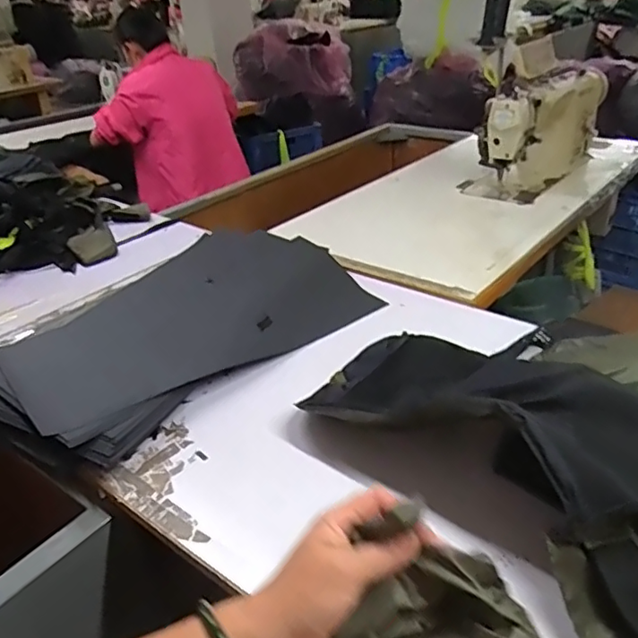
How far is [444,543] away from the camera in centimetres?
38.9

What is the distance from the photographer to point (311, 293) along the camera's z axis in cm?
104.2

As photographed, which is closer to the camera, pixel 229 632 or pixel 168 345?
pixel 229 632

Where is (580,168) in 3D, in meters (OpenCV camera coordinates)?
(0.696, -0.400, 1.534)

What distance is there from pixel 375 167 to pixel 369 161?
27 millimetres

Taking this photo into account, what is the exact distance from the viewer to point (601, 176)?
4.770 feet

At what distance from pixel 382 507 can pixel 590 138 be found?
60.49 inches

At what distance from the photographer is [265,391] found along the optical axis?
31.79 inches

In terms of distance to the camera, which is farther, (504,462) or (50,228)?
(50,228)

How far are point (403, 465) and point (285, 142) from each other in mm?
2193

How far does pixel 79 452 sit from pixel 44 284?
1.822ft

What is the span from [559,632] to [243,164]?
1.993 metres

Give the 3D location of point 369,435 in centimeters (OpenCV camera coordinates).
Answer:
(6.6, 15.2, 74.6)

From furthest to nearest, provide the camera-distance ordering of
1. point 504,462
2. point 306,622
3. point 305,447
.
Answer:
point 305,447 > point 504,462 > point 306,622

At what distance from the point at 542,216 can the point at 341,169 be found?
0.881 meters

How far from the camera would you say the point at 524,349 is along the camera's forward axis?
2.715 ft

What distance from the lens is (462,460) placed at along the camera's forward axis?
722 millimetres

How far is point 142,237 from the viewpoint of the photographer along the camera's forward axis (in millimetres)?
1312

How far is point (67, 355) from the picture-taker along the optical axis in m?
0.902

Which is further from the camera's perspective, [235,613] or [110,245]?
[110,245]

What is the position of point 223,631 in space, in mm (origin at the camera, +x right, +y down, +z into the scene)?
(-58, 190, 351)

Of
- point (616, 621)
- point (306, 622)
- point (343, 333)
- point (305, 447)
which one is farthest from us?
point (343, 333)

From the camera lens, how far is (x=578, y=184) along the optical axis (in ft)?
4.670
